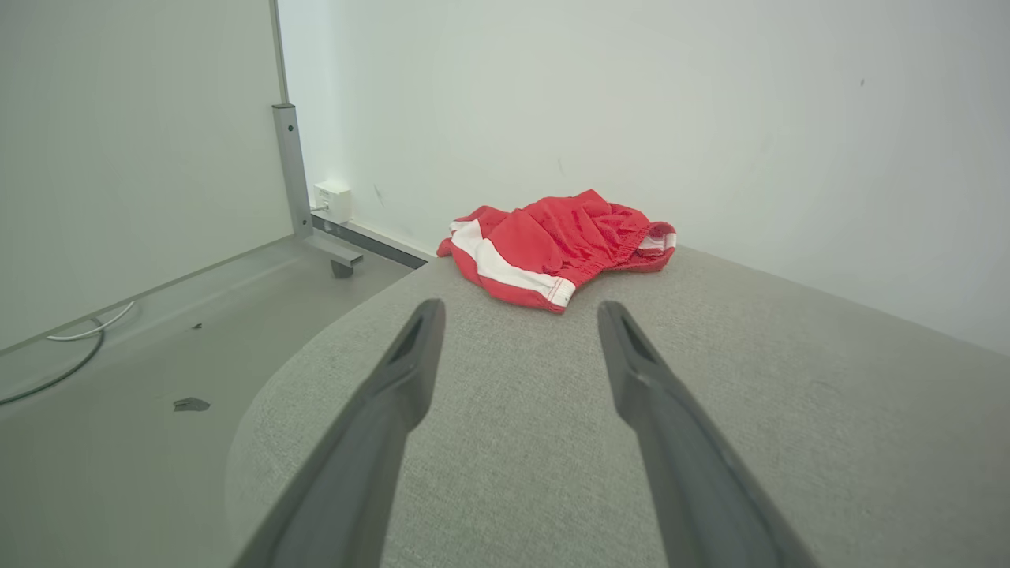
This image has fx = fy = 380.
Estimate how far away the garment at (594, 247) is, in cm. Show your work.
Physical size ~ 24.2 cm
Opposite edges: (459, 269), (676, 235)
Apparent size = sqrt((676 - 459)**2 + (269 - 235)**2) = 220 px
Depth = focal length * physical size / apparent size = 380 * 24.2 / 220 = 41.8 cm
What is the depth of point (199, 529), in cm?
43.8
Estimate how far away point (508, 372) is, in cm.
28.4
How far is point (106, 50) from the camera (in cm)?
53.3
